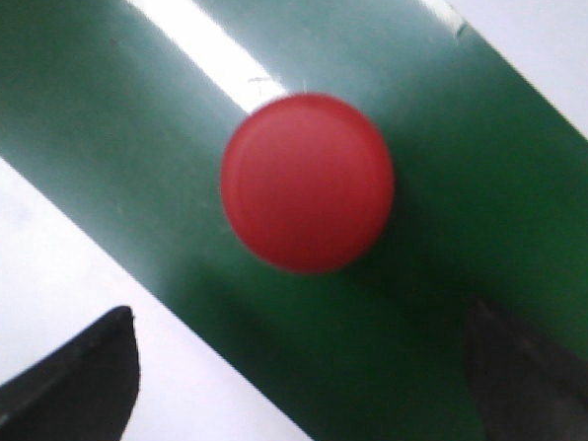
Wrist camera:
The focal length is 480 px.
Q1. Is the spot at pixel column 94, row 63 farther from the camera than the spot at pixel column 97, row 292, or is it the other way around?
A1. the spot at pixel column 97, row 292

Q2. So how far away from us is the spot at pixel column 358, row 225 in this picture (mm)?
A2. ~113 mm

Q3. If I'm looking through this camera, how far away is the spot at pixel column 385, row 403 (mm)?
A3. ~189 mm

